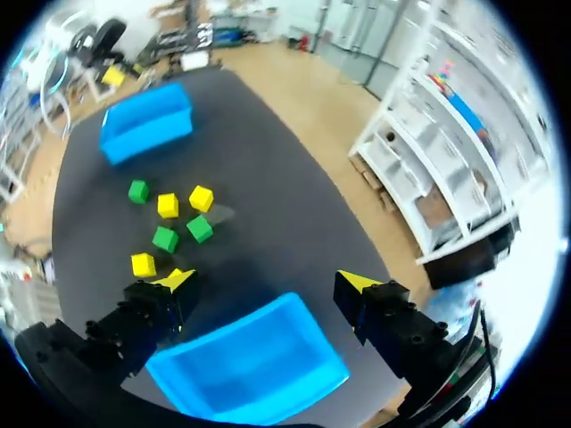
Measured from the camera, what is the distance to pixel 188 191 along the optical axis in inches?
13.00

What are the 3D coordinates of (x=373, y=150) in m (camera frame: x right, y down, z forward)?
(0.786, -0.464, 1.305)

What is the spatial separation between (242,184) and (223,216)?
0.074 meters

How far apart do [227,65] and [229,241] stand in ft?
9.136

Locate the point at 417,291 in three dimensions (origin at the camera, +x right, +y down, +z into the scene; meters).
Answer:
(1.101, 0.640, 1.042)

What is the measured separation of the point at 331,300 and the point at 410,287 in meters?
1.282

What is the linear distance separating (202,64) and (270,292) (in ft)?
9.141

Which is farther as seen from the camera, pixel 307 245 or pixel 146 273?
pixel 307 245

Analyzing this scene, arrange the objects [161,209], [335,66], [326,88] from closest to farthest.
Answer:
[161,209] < [326,88] < [335,66]

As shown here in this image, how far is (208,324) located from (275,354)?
0.370ft

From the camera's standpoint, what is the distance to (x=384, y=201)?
1.312 m

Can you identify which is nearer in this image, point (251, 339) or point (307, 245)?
point (251, 339)

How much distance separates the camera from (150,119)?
0.415 metres

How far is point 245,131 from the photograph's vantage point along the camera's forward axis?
1.390 feet

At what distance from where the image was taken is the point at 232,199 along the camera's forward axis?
337 mm

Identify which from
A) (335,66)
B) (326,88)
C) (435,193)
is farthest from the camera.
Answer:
(335,66)

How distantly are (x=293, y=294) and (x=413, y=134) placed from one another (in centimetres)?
129.8

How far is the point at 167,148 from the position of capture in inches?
14.49

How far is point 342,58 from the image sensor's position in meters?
2.535

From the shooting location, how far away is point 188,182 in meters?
0.339

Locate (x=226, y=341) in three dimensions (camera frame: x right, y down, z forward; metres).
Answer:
(-0.072, 0.199, 0.225)

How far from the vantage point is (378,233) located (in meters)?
1.209

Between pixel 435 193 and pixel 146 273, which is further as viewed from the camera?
pixel 435 193
